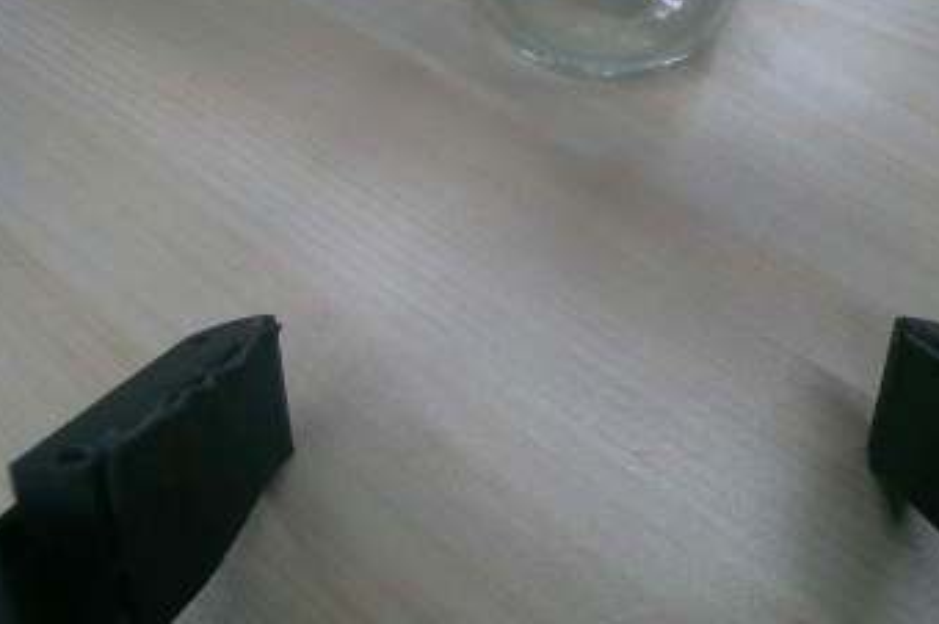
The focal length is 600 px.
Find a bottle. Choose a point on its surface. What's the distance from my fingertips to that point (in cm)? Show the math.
Where the fingertips would meet: at (568, 327), depth: about 11.2 cm
Bottle: at (606, 20), depth: about 14.1 cm
Forward = object depth - fingertip depth = 14.1 - 11.2 = 2.9 cm
Right of the fingertips: about 1.1 cm
Down from the fingertips: about -7.1 cm
Total distance = sqrt(forward^2 + right^2 + down^2) = sqrt(2.9^2 + 1.1^2 + (-7.1)^2) = 7.7 cm
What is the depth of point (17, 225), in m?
0.117
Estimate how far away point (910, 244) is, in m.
0.116
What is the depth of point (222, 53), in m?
0.139
